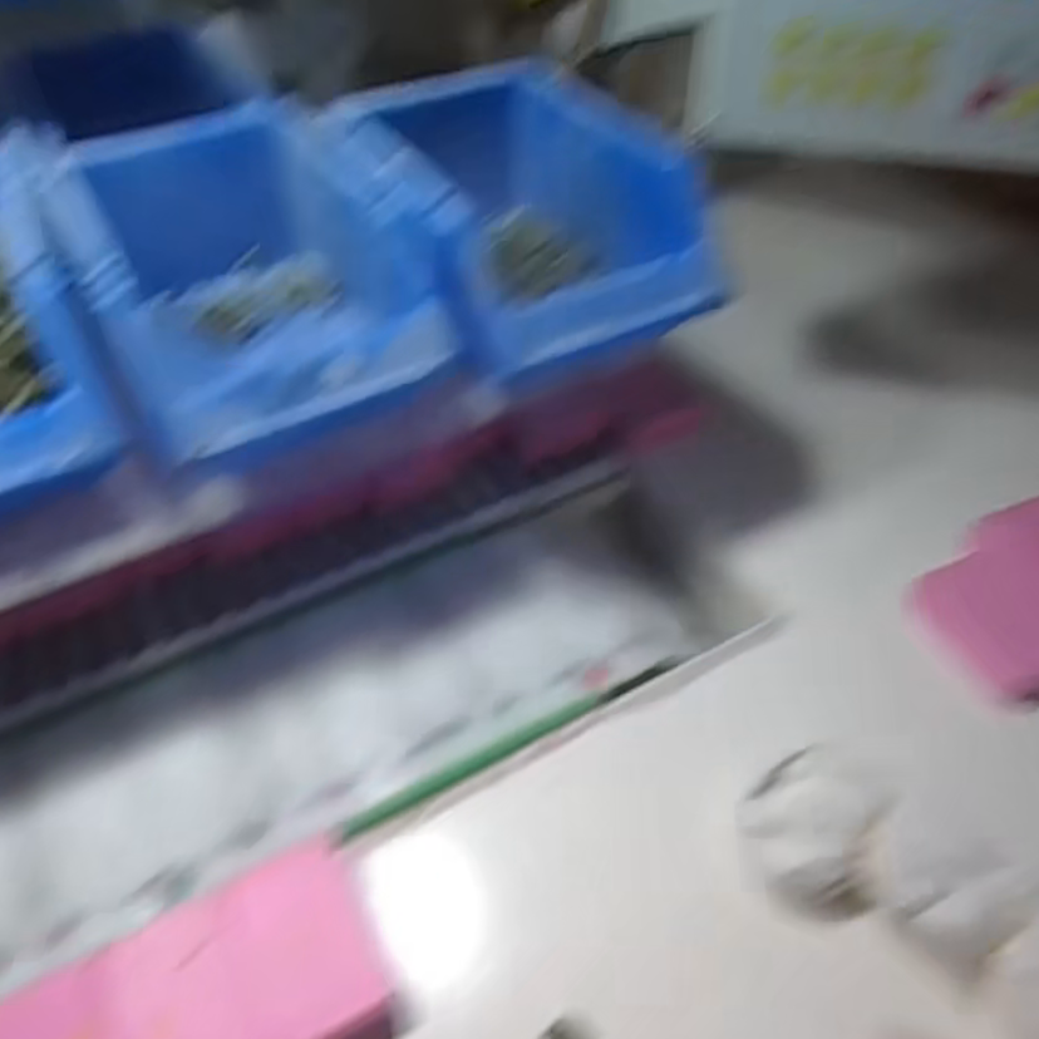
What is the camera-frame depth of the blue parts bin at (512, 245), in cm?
42.1
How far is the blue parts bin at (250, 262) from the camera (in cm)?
38.5
